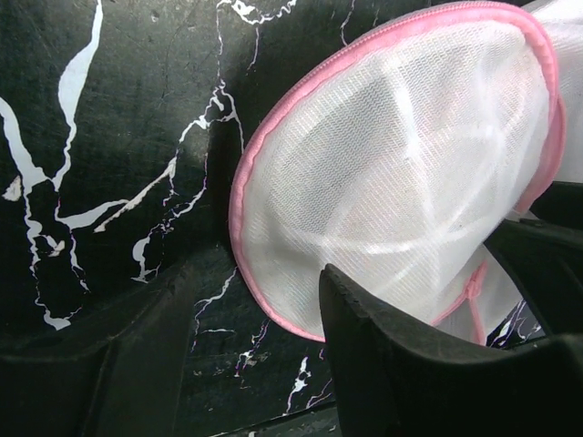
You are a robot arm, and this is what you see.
how far away is the point at 484,24 from the camera in this shot Answer: 4.9 inches
Depth to the point at 136,310, please. Answer: 3.6 inches
What depth would a depth sensor at the camera report for the point at 312,189? Answer: 5.4 inches
